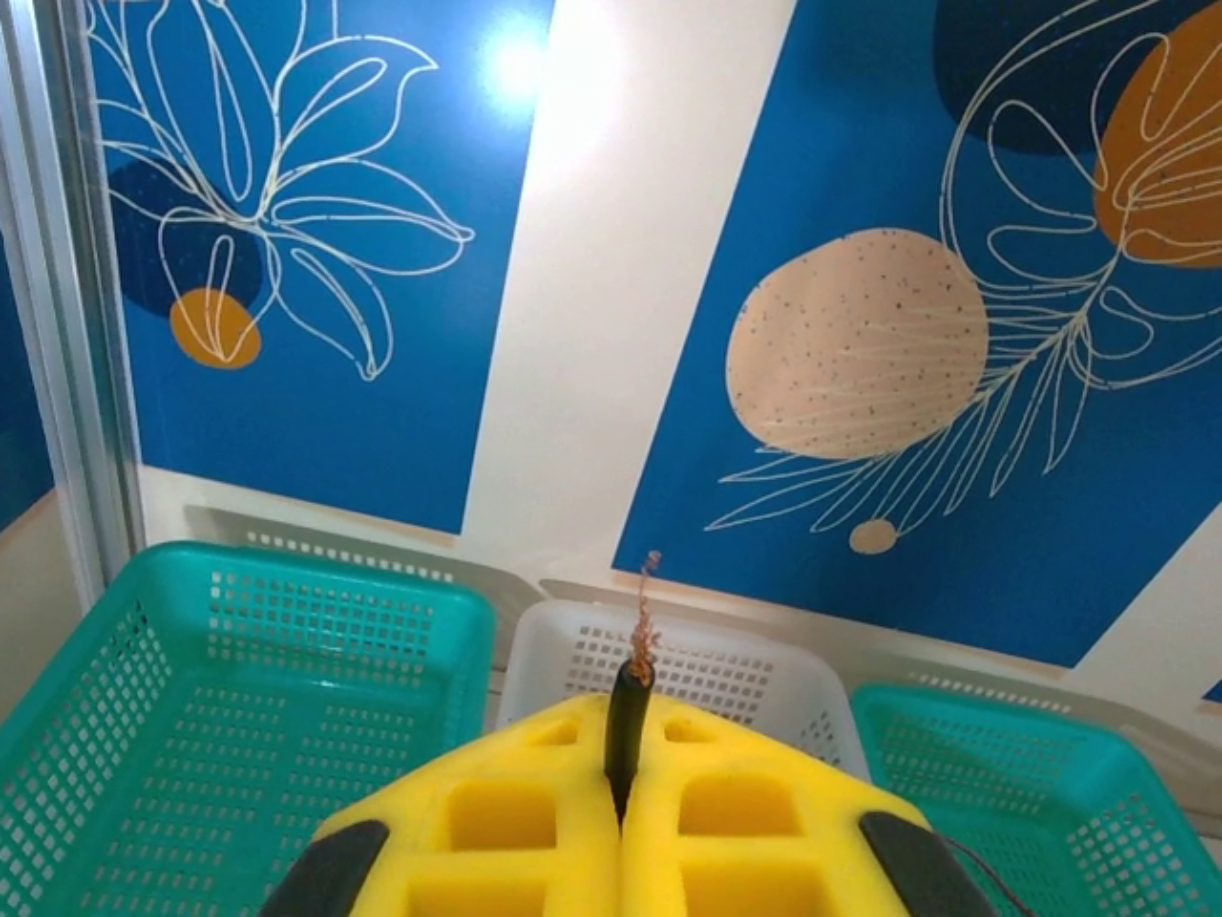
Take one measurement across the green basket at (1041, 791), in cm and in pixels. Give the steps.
Actual size ≈ 14.5 cm
Edge pixels: (990, 863), (1100, 729)
Size in pixels = sqrt((1100 - 990)^2 + (863 - 729)^2) = 173 px
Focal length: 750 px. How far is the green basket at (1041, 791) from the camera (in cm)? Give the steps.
Depth = focal length * actual size / size in pixels = 750 * 14.5 / 173 = 62.9 cm
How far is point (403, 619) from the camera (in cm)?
58.0
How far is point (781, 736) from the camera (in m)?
0.619
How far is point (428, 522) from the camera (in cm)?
59.6
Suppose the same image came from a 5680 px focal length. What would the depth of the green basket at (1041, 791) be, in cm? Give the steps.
Depth = focal length * actual size / size in pixels = 5680 * 14.5 / 173 = 476.1 cm
